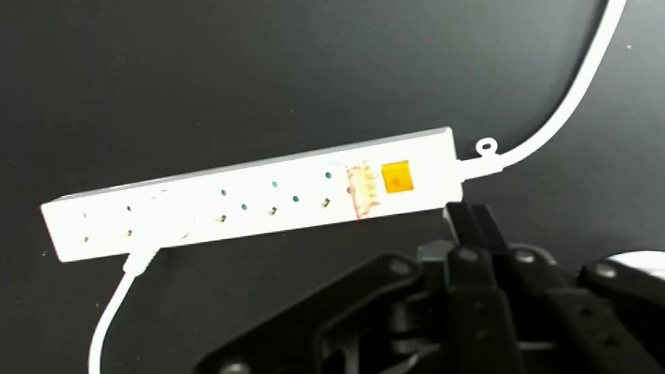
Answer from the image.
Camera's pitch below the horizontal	68 degrees
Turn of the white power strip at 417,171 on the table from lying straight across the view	13 degrees
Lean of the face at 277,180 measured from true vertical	87 degrees
